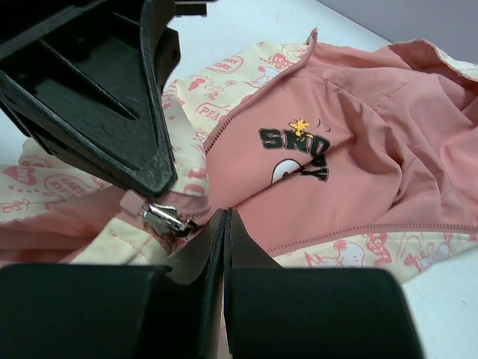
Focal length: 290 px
If the robot pushed the zipper teeth @ (342,233) sideways toward the metal zipper slider @ (161,217), would it push to the left or right, as seen by the camera?
Left.
To touch the zipper teeth @ (342,233) and then the metal zipper slider @ (161,217), should the gripper travel to the right or left?
Left.
